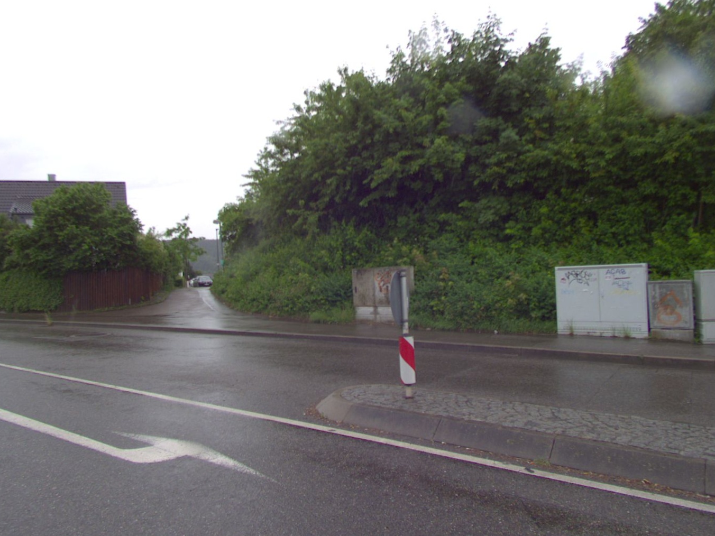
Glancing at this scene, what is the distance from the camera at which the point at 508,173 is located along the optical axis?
15.6 m

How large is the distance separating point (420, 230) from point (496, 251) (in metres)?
3.03

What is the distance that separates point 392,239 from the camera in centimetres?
1797

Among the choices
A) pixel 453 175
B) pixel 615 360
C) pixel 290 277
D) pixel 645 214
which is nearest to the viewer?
pixel 615 360

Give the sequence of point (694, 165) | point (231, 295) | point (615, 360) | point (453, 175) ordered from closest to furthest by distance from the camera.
1. point (615, 360)
2. point (694, 165)
3. point (453, 175)
4. point (231, 295)

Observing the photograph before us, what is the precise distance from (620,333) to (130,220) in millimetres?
19277

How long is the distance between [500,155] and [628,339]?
6.24 m

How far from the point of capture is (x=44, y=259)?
21.2 m

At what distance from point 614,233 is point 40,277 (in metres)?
22.0

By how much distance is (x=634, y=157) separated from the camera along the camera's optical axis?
14340 mm

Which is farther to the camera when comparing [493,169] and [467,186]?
[467,186]

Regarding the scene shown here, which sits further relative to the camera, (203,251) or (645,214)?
(203,251)

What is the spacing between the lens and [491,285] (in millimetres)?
13904

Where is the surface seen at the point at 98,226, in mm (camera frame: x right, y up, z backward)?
(-11233, 1741, -22192)

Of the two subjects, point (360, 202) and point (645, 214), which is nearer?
point (645, 214)

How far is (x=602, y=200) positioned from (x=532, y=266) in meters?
3.00

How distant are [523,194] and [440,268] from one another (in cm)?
372

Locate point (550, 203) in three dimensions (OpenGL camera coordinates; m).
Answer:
(5.50, 1.80, -15.50)

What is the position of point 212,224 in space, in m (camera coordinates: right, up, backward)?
(-7.91, 2.29, -28.36)

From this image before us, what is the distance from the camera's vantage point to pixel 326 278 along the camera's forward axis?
1651 cm

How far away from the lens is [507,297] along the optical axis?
13.5m

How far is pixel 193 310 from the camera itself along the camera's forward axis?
21925mm

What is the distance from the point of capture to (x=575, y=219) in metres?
16.1
